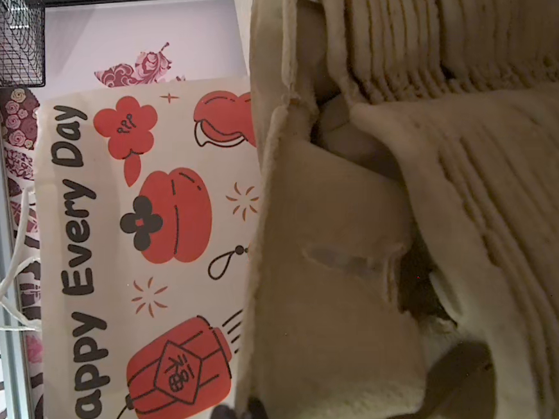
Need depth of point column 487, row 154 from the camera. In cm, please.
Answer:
I'd estimate 12.0 cm.
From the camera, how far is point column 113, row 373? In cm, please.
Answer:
Depth: 23.7 cm.
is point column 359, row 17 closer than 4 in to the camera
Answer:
Nope
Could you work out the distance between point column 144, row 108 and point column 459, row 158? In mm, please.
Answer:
Roughly 211 mm in a straight line.
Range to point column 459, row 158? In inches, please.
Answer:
Somewhere near 4.7 in.
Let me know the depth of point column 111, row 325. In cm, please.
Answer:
Roughly 24.1 cm.
